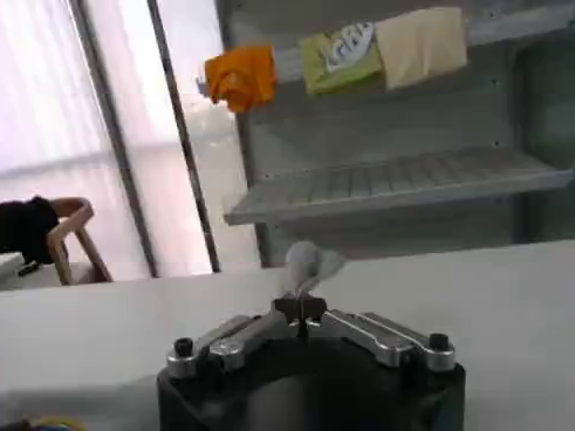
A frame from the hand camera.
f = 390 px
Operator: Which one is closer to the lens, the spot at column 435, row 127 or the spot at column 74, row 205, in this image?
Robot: the spot at column 435, row 127
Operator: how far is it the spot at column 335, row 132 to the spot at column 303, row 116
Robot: approximately 0.4 feet
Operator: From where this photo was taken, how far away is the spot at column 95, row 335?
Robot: approximately 1.5 feet
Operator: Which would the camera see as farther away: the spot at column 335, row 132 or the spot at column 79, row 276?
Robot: the spot at column 79, row 276
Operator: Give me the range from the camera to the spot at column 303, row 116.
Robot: approximately 4.5 feet
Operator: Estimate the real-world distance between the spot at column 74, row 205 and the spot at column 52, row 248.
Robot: approximately 1.5 feet
